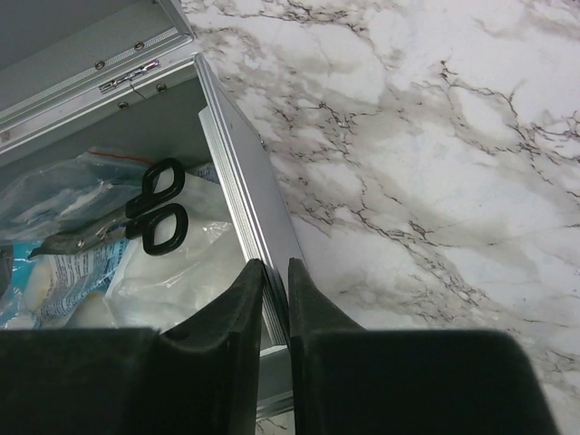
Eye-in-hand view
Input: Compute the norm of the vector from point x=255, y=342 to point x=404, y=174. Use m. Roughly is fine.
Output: 0.20 meters
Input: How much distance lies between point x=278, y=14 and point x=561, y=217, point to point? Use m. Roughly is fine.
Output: 0.26 meters
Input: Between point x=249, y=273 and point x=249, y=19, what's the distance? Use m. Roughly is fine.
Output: 0.25 meters
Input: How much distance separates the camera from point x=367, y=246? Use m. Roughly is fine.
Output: 0.25 meters
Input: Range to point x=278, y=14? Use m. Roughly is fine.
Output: 0.29 meters
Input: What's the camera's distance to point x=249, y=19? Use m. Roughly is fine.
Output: 0.29 meters
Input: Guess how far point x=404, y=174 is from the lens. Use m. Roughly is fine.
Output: 0.25 meters
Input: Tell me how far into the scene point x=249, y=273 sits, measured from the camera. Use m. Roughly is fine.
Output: 0.12 meters
